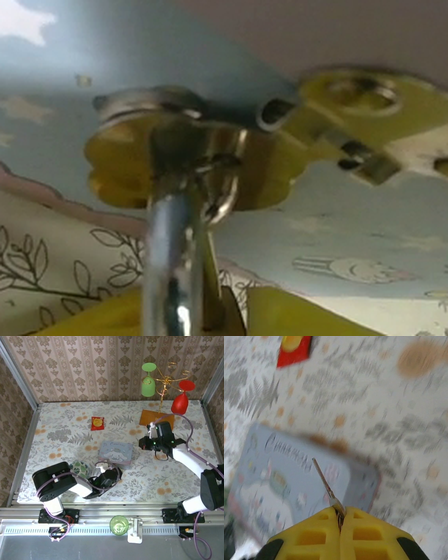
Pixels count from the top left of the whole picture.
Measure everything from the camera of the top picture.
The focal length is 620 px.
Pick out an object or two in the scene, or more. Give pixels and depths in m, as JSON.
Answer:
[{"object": "padlock", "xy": [171, 292], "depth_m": 0.063}]

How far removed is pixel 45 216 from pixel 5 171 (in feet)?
0.046

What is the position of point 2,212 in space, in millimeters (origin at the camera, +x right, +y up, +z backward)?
(-32, -6, -89)

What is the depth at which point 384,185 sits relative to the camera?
0.233 ft

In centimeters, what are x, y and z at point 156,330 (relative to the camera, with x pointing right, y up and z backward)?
(-0.7, -1.6, -6.4)

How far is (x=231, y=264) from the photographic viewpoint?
117 mm

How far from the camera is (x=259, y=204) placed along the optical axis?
81 millimetres

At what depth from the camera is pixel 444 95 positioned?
52mm

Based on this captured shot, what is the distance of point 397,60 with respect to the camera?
48 mm

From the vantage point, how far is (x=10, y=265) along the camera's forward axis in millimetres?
89

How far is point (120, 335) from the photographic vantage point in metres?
0.079

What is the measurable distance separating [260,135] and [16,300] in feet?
0.157

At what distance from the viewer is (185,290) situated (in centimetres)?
6.4
